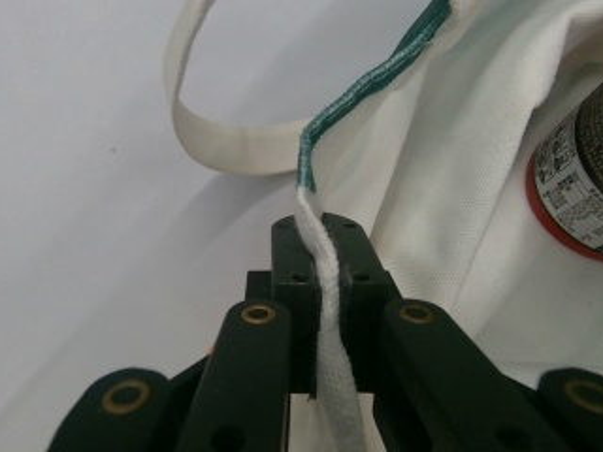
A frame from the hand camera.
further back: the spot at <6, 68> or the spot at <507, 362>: the spot at <6, 68>
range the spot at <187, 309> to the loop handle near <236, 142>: 2.8 in
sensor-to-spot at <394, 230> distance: 6.0 in
